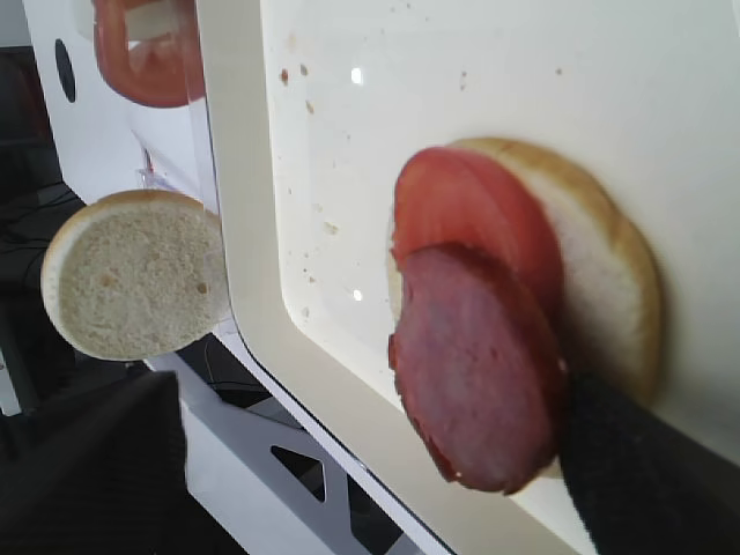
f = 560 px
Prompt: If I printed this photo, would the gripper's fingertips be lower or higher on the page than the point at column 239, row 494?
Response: higher

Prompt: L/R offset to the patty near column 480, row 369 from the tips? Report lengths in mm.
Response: right: 24 mm

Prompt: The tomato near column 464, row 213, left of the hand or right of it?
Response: right

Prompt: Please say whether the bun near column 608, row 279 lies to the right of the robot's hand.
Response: yes

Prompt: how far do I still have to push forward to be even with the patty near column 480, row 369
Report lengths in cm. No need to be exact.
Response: about 1 cm

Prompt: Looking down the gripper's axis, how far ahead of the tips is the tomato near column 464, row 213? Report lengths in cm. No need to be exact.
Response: about 3 cm

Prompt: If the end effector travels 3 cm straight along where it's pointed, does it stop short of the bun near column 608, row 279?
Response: no

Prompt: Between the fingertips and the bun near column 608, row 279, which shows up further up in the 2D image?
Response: the bun near column 608, row 279

